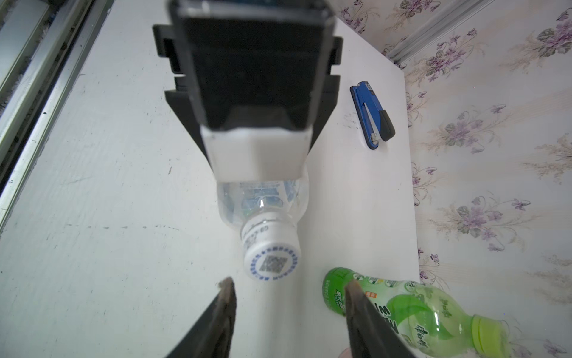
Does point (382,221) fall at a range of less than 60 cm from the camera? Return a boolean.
True
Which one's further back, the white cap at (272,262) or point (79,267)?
Point (79,267).
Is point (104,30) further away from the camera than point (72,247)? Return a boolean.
True
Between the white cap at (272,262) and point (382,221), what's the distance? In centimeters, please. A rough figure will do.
44 cm.
